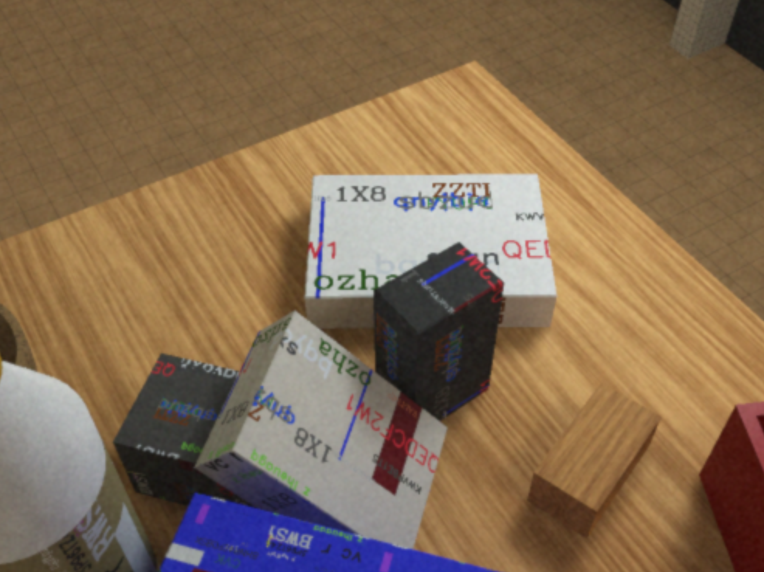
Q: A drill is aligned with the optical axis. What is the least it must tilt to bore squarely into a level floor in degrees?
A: 41
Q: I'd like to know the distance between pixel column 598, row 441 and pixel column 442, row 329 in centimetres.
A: 8.6
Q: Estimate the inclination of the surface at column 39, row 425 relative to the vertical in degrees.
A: 27
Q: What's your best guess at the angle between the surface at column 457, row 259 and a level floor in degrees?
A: 0
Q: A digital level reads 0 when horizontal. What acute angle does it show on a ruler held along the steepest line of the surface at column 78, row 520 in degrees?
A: 90
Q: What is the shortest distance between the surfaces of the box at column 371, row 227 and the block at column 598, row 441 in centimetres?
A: 5.3
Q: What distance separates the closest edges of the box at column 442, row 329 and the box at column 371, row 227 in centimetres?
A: 1.4
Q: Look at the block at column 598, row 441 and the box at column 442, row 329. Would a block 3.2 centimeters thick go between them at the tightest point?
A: yep
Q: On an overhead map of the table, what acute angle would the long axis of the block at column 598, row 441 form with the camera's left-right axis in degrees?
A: 53
